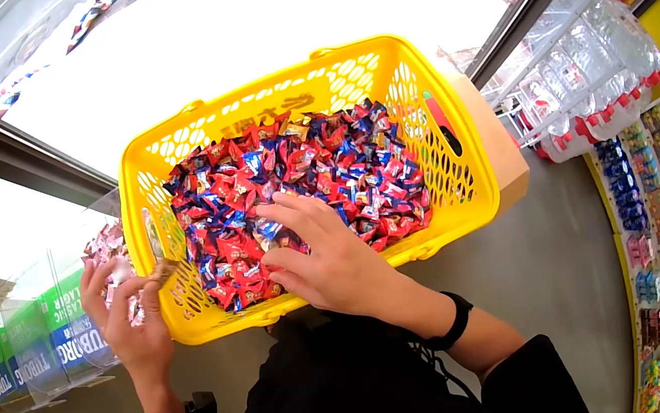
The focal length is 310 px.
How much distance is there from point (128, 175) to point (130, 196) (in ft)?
0.11

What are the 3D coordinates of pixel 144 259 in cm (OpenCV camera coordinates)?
(-23.9, 6.4, 34.6)

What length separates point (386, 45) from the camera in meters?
0.42

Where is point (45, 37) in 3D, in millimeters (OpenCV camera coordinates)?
(-4259, -2956, 2754)

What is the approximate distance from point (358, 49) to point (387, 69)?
6.8 centimetres

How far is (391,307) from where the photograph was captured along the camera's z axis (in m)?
0.30

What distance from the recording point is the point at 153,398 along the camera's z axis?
254 mm

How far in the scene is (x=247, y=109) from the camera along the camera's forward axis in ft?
1.45

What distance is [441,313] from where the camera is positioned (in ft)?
1.06

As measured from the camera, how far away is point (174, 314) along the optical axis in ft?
1.11

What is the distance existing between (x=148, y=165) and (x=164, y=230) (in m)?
0.11

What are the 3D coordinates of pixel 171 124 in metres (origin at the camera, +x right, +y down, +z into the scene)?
(-0.221, -0.123, 0.391)

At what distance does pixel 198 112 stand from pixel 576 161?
279.4cm

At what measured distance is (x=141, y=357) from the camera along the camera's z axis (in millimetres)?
243

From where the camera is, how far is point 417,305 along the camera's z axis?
31.6cm

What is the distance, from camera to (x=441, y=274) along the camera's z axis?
1816 millimetres

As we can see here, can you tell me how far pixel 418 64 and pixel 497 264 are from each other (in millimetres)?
1467
